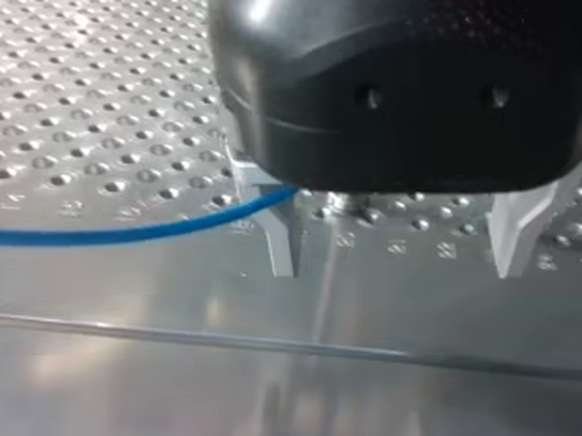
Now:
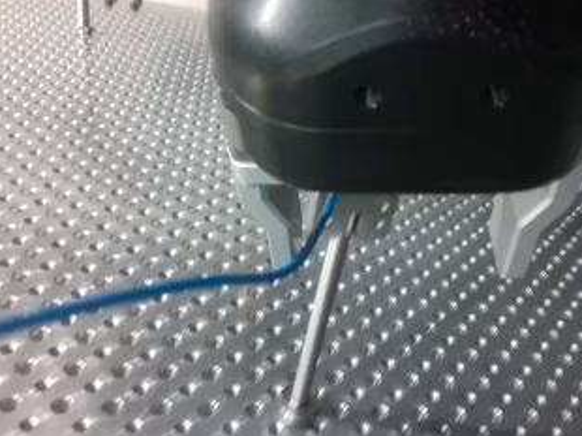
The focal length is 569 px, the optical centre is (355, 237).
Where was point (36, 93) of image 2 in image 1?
out of view
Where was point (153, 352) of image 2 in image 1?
[194, 140]
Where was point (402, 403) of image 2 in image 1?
[466, 209]
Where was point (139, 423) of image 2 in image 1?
[174, 194]
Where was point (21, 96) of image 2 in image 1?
out of view
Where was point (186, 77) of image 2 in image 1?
out of view
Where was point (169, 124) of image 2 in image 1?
out of view
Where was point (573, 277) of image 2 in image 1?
out of view
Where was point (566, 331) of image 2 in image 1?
out of view
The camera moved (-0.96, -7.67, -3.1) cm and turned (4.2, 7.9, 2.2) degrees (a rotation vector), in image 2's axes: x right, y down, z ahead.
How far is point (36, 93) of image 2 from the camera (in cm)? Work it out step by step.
In image 1: out of view, so can't triangulate
Estimated depth: about 46.7 cm
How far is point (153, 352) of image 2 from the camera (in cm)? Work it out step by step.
In image 1: (194, 140)
Lens distortion: small
Corrected for the turn = (194, 140) rotated by (-4.2, -7.9, -2.2) degrees = (104, 187)
Parallax in y = 187 - 352 = -165 px
Pixels from centre = 187 - 237 = -50 px
Depth = (focal length * move down - pixels from centre * move ahead) / parallax = (569 * (-7.67) - (-50) * (-3.1)) / (-165) = (-4364.23 - 155) / (-165) = -4519.23 / (-165) = 27.4 cm
